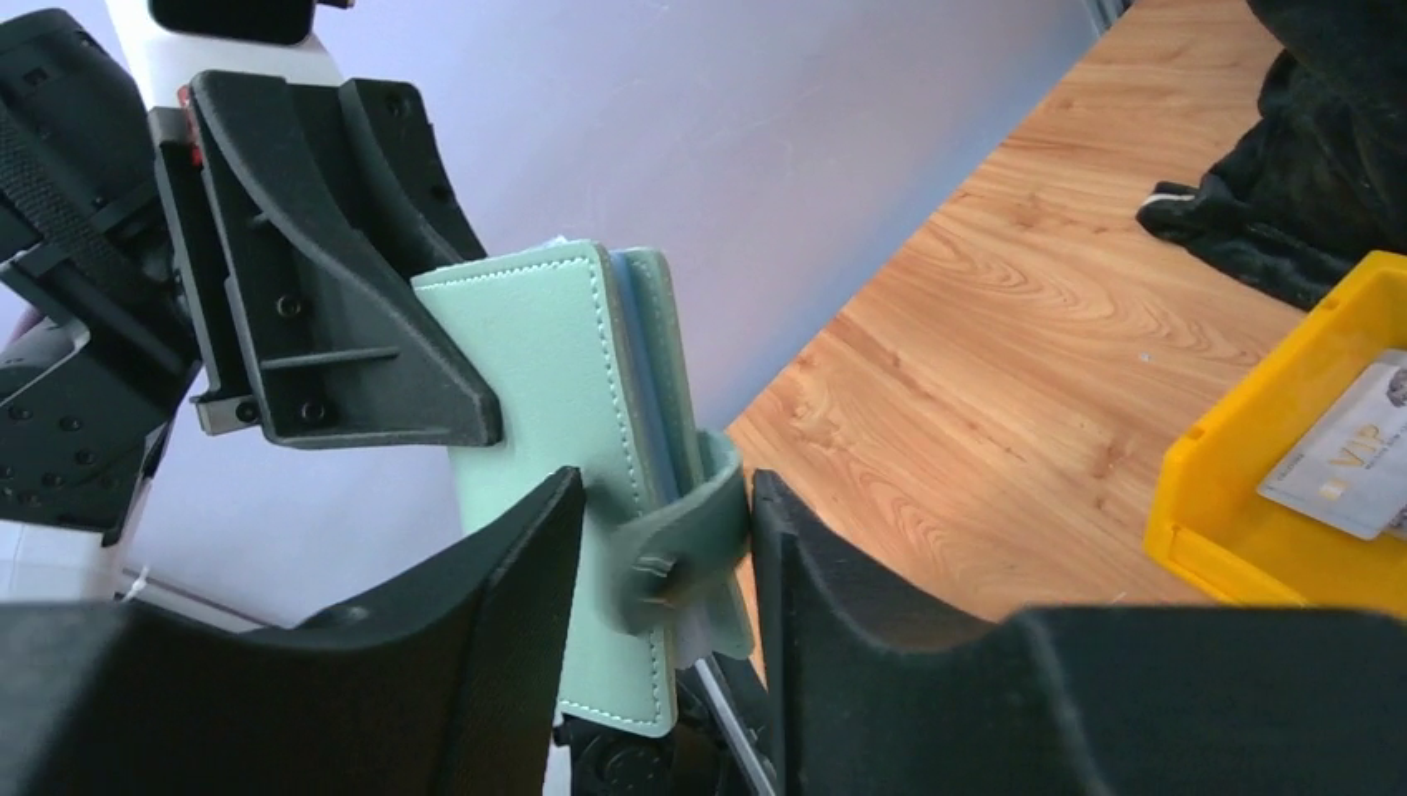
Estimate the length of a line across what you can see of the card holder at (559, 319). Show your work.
Actual size: about 10.3 cm
Opposite edges: (549, 245), (650, 736)
Apparent size = sqrt((650 - 549)^2 + (736 - 245)^2) = 501 px
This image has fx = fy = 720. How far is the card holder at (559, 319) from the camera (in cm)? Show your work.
Distance from the camera = focal length * actual size / apparent size = 720 * 10.3 / 501 = 14.8 cm
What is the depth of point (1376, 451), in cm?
34.4
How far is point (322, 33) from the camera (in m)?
0.513
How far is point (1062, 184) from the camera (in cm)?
61.6
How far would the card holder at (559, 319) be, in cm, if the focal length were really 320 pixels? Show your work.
Distance from the camera = focal length * actual size / apparent size = 320 * 10.3 / 501 = 6.6 cm
